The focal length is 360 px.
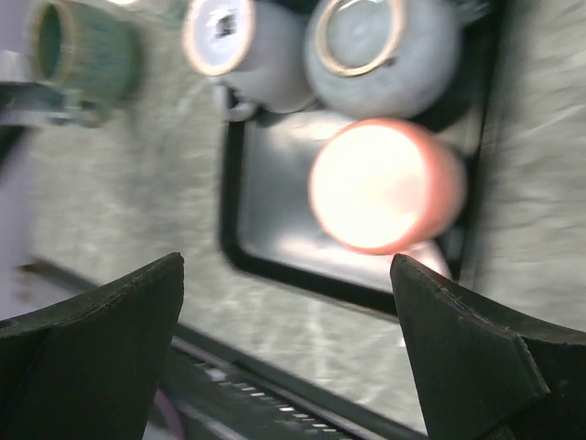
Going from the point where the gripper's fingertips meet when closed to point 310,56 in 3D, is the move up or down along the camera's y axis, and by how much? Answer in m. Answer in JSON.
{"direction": "up", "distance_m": 0.124}

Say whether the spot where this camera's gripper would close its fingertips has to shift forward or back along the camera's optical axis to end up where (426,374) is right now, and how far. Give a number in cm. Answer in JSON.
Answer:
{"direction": "back", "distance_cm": 4.0}

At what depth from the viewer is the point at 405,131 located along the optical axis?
20.0cm

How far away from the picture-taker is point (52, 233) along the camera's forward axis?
603mm

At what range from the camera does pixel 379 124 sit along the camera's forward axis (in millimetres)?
206

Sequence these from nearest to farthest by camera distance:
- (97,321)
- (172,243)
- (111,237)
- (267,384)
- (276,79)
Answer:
(97,321)
(276,79)
(267,384)
(172,243)
(111,237)

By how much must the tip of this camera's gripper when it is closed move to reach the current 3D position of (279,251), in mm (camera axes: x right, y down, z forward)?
(-14, 15, 208)

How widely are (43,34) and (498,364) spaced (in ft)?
1.807

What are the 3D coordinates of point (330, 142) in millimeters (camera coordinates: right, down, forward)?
(19, -47, 223)

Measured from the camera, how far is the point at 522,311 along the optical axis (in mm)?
253

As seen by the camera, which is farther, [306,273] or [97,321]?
[306,273]

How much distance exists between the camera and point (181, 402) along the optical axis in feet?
1.479

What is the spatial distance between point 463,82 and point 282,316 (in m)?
0.262

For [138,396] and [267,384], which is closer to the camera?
[138,396]

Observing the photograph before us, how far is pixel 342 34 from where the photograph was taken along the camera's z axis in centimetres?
21.4

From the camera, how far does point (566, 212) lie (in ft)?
0.772

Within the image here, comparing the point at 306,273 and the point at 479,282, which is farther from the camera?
the point at 306,273

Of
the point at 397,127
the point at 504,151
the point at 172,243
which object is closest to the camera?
the point at 397,127

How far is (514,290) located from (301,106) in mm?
227

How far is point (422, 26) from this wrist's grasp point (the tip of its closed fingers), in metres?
0.152

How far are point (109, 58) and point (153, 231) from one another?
20.9 cm

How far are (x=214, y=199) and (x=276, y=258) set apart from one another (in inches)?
4.05

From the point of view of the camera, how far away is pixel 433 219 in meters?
0.200

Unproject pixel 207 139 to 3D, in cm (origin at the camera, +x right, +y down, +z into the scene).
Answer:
(-10.2, -8.7, 39.9)

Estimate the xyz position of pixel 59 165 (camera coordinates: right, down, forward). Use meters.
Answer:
(-0.385, -0.085, 0.572)

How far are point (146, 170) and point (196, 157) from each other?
94 millimetres

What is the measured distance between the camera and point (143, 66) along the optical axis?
1.464 feet
